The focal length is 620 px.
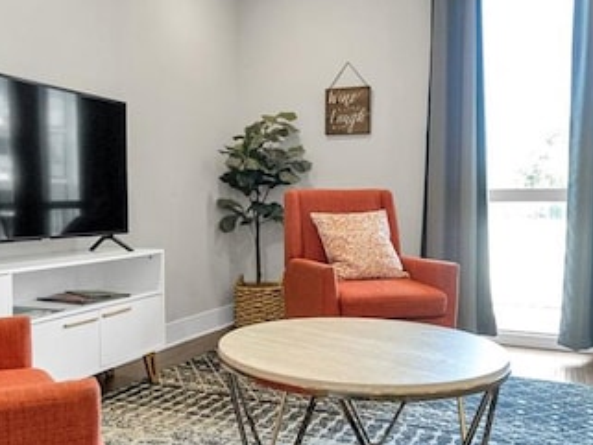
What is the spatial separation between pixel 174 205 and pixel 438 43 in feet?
6.33

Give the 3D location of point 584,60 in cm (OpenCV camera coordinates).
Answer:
(158, -90, 354)

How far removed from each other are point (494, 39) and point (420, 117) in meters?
0.64

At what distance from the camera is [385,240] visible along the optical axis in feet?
10.8

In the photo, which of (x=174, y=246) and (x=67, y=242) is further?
(x=174, y=246)

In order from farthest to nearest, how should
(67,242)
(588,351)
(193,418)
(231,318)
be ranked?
(231,318) → (588,351) → (67,242) → (193,418)

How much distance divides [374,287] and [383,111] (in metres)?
1.62

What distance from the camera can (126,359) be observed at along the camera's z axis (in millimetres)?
2694

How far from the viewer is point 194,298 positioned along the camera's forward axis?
3.99m

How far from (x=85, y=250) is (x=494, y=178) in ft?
8.24

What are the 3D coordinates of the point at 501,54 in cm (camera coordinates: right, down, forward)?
(127, -105, 395)

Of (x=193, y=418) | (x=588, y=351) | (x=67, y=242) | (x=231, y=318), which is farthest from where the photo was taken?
(x=231, y=318)

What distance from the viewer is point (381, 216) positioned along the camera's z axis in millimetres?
3416

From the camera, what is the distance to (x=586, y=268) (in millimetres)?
3539

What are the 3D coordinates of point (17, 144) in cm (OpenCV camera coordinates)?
(-114, -32, 242)

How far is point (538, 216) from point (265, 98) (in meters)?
2.01

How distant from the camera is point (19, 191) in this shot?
244 cm

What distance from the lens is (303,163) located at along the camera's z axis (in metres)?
4.25

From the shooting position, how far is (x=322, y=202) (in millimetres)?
3471

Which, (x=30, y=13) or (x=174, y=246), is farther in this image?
(x=174, y=246)

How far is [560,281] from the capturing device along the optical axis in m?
3.87

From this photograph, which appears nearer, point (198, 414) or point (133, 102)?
point (198, 414)

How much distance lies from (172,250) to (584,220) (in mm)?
2370
